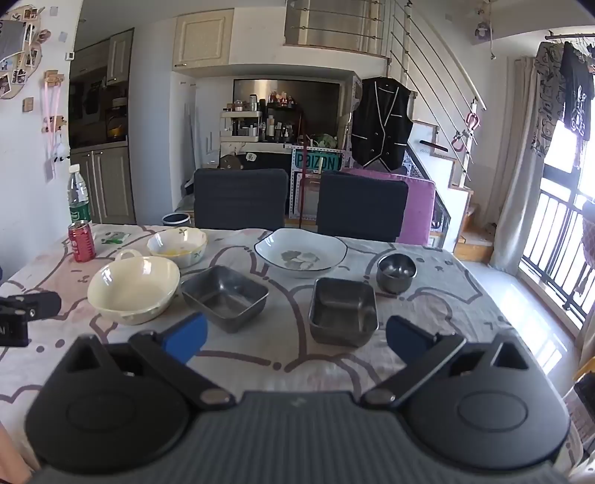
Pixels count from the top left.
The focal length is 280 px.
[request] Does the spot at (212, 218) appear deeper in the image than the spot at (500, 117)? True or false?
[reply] false
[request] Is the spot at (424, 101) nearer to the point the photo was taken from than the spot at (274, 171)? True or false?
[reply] false
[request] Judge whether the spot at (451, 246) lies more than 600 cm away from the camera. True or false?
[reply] false
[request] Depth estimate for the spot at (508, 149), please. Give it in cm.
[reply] 221 cm
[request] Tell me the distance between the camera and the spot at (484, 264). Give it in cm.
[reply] 238 cm
